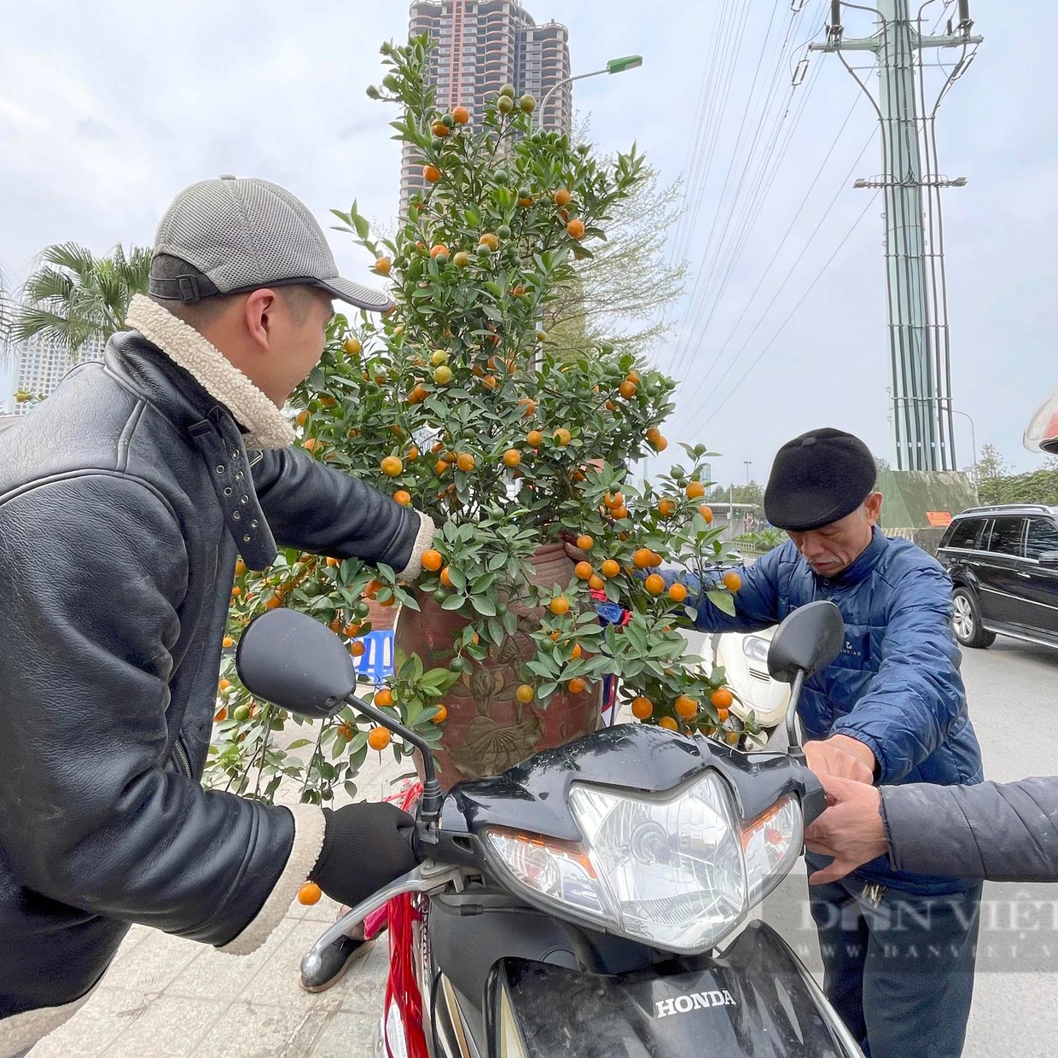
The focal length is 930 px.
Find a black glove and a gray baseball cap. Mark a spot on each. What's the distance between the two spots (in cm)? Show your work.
Black glove: at (364, 850), depth ≈ 94.3 cm
Gray baseball cap: at (245, 244), depth ≈ 100.0 cm
Difference across the image ≈ 64.6 cm
Depth difference = 100.0 - 94.3 = 5.7 cm
Total distance = sqrt(difference across the image^2 + depth difference^2) = sqrt(64.6^2 + 5.7^2) = 64.9 cm
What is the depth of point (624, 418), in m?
1.472
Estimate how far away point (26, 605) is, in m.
0.799
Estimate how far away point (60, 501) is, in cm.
82.7
